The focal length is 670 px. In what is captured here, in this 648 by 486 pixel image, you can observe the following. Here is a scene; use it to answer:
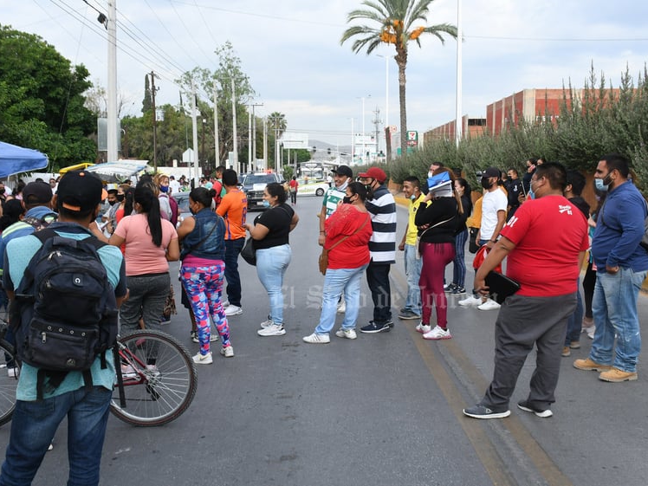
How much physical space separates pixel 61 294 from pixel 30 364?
35cm

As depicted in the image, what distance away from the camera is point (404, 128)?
41.6 meters

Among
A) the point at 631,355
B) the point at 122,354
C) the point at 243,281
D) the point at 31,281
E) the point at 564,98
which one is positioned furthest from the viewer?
the point at 564,98

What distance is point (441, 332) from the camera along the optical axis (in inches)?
291

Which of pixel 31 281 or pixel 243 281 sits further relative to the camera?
pixel 243 281

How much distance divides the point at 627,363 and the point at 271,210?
12.9ft

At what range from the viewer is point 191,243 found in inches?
254

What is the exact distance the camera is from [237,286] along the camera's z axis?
8889 mm

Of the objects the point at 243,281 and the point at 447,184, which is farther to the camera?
the point at 243,281

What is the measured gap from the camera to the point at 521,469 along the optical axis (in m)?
4.08

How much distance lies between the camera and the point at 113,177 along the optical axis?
2094cm

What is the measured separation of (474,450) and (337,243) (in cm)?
336

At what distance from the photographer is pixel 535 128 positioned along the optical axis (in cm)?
1958

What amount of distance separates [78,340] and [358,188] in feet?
15.7

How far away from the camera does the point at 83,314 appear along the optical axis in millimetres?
2888

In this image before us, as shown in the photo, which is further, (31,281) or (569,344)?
(569,344)

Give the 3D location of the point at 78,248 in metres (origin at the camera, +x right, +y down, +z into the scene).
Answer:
(-1.09, 0.02, 2.95)

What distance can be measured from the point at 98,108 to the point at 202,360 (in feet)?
221

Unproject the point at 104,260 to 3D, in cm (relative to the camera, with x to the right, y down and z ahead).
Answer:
(-103, 8, 314)

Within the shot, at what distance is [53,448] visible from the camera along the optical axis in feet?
14.7

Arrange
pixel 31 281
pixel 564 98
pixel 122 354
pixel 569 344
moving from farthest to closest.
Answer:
pixel 564 98 > pixel 569 344 > pixel 122 354 > pixel 31 281

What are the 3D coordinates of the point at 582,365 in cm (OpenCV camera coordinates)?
(243, 115, 625)

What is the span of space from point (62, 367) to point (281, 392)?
2.93 meters
